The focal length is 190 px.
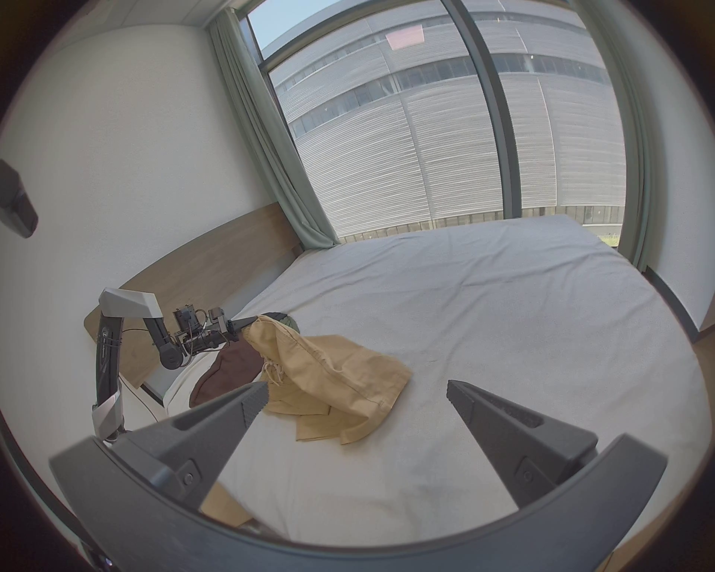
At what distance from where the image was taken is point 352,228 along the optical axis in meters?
1.477

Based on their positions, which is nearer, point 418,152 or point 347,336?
point 347,336

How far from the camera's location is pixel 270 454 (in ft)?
1.093

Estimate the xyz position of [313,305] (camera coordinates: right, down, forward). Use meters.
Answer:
(-0.189, 0.083, 0.828)

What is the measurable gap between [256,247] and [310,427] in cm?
119.2

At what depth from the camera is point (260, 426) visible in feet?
1.321

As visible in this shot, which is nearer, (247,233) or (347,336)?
(347,336)

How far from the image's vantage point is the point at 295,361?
41.3cm

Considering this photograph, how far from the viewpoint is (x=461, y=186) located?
3.549ft

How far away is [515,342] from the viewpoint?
1.215 feet

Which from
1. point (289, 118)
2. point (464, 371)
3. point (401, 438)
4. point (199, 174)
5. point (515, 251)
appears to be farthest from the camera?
point (289, 118)

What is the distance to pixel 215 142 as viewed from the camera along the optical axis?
952 millimetres

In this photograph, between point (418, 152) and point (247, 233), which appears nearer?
point (418, 152)

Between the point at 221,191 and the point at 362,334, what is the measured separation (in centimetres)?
127.4

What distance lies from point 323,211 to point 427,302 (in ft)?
3.667

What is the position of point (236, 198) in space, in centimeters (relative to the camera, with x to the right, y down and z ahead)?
(-83.2, -60.5, 113.7)

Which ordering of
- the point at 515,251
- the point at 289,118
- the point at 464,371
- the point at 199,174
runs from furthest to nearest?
the point at 289,118 → the point at 199,174 → the point at 515,251 → the point at 464,371

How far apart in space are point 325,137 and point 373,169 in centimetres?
41.9

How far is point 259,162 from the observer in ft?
3.991

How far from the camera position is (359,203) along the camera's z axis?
1.352m

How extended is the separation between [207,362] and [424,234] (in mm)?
1328

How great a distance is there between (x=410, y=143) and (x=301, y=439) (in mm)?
1499

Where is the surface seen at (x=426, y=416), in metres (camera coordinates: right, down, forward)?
(0.139, 0.257, 0.324)
